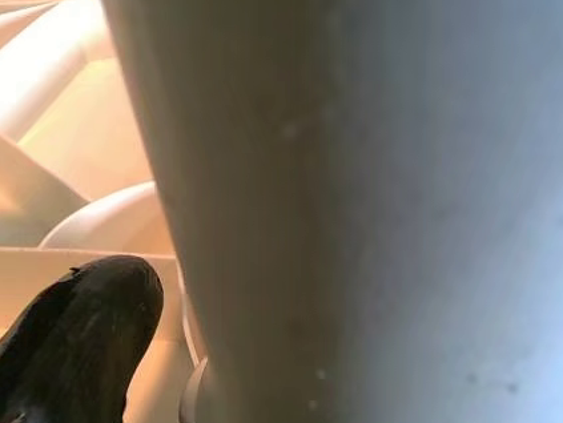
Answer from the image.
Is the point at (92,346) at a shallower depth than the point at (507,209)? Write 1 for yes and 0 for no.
0
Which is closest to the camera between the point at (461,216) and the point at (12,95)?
The point at (461,216) and the point at (12,95) differ in depth, and the closer of them is the point at (461,216).
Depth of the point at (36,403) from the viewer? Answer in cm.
Relative to the camera, the point at (36,403) sits at a depth of 6.0 centimeters.
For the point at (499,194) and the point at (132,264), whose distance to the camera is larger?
Out of the point at (499,194) and the point at (132,264), the one further from the camera is the point at (132,264).
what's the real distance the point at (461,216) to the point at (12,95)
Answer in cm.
The distance separating the point at (461,216) and the point at (12,95) is roughly 22.2 centimeters.
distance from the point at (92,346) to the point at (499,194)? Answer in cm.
The straight-line distance between the point at (92,346) and the point at (499,194) is 5.3 centimeters.
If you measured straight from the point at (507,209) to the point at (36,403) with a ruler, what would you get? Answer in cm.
The segment joining the point at (507,209) and the point at (36,403) has a length of 5.4 centimeters.
